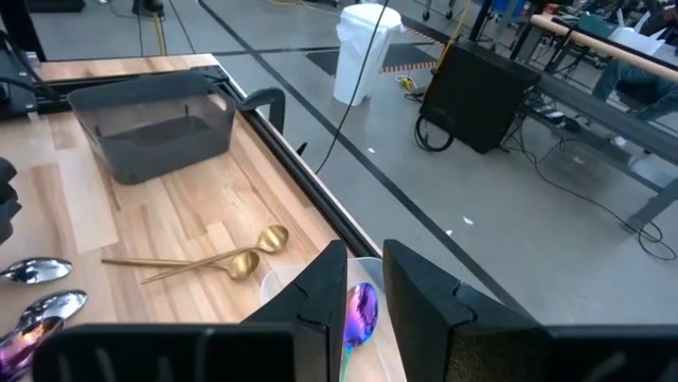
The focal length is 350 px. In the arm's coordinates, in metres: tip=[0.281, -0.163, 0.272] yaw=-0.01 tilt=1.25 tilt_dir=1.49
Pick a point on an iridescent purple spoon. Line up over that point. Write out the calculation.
Iridescent purple spoon: at (361, 308)
Spot straight below the gripper: below the image
Offset right in the image ≈ 0.064 m
Offset up in the image ≈ 0.131 m
Image right, in the arm's axes = (cos(yaw), sin(yaw)) = (cos(-0.01), sin(-0.01)) = (1.000, -0.010)
Image up, in the arm's axes = (-sin(yaw), cos(yaw)) = (0.010, 1.000)
Move = offset right · image right + offset up · image up = 0.064 · (1.000, -0.010) + 0.131 · (0.010, 1.000) = (0.065, 0.130) m
New position = tip + move = (0.281, -0.163) + (0.065, 0.130) = (0.346, -0.033) m
Length of the move = √(0.065² + 0.130²) = 0.145 m
Lined up to begin with (within 0.02 m)? 0.145 ≥ 0.02, so no
